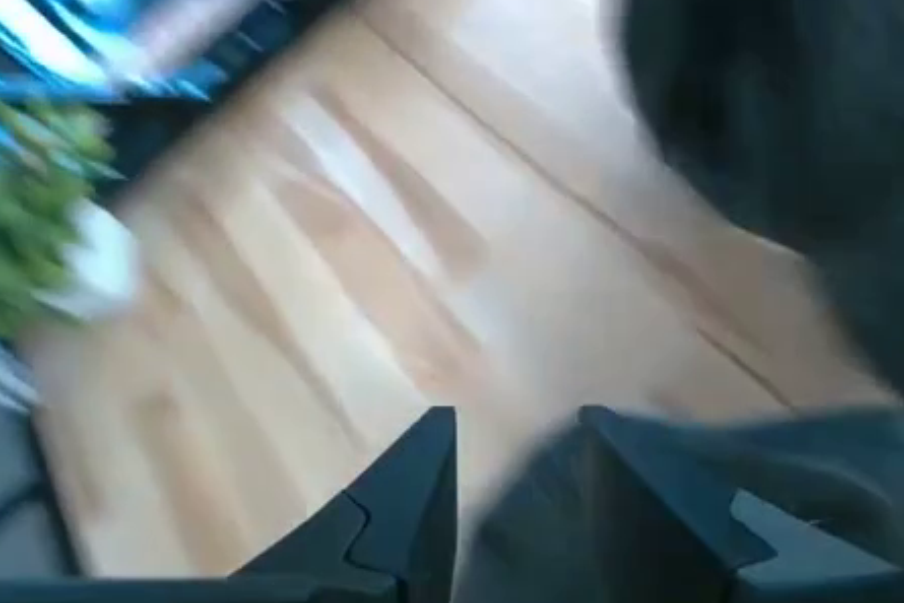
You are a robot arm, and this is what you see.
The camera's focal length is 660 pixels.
In the direction the gripper is pointing, how far off is the little open seen at x=517, y=516? 14.2 cm
gripper cam: up or down to line up with the little open seen at x=517, y=516? Down
